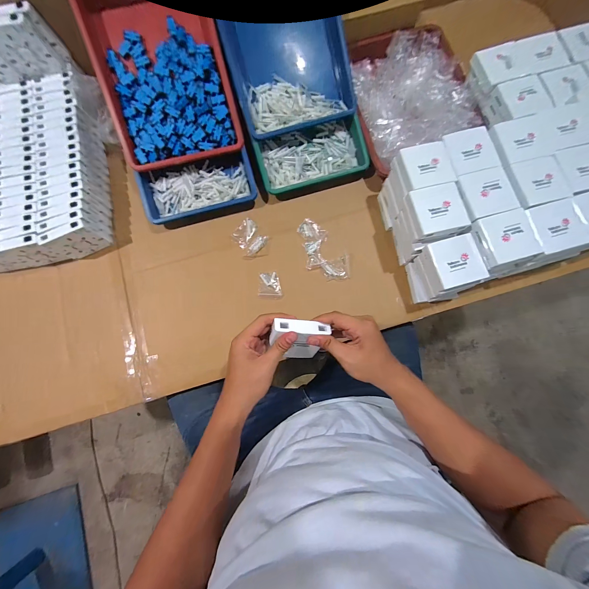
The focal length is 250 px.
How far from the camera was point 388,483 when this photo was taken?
0.935ft

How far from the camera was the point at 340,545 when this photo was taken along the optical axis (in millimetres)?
231

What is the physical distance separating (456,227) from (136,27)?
0.743 meters

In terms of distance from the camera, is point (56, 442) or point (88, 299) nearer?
point (88, 299)

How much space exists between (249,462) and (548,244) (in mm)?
616

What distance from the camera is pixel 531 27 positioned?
0.619 meters

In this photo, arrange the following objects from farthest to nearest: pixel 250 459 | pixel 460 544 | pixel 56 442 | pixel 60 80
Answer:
pixel 56 442, pixel 60 80, pixel 250 459, pixel 460 544

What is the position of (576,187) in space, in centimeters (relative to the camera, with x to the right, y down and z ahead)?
(49.1, -18.5, 44.0)

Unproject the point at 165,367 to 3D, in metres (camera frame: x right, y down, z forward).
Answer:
(-0.265, 0.151, 0.520)

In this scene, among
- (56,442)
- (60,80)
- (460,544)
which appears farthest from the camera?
(56,442)

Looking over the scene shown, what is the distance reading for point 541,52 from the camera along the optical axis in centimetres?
51.2

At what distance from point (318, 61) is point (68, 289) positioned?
2.358ft

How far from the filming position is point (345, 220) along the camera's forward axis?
0.585 metres

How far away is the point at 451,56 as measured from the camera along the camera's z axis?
1.872 feet

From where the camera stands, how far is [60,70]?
0.533 meters

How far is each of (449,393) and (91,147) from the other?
1562 millimetres

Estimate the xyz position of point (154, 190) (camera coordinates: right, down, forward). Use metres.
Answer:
(-0.310, -0.229, 0.560)

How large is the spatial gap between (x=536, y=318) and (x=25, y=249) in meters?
1.856

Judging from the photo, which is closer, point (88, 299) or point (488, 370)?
point (88, 299)

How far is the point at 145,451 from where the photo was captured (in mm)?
1142

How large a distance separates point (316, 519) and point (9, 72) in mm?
957

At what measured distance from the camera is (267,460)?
39.0cm
